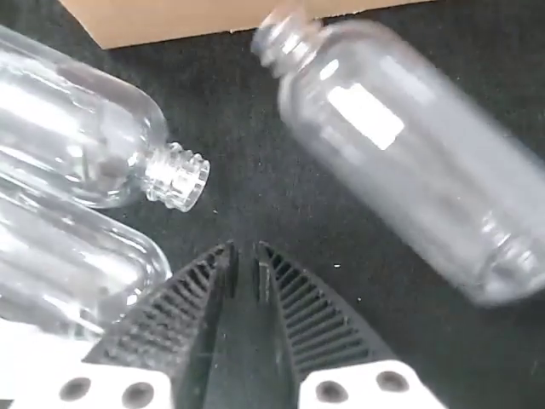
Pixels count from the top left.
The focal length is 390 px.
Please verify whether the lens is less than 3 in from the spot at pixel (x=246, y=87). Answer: No
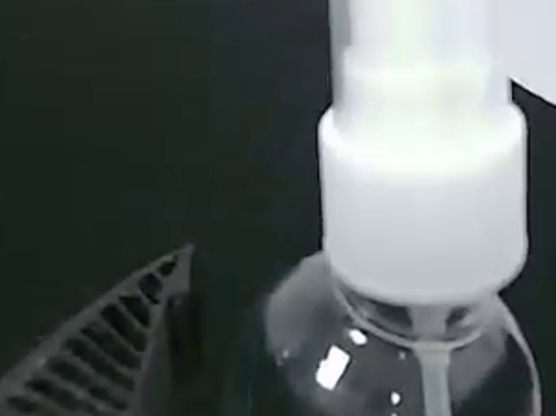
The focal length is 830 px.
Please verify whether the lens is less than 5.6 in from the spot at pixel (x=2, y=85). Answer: No
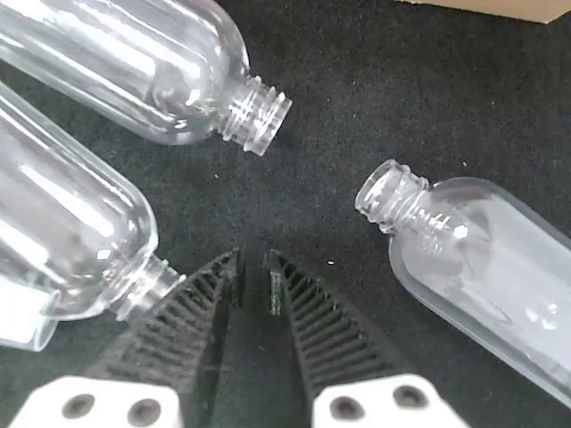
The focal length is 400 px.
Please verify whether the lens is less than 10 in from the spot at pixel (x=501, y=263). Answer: Yes
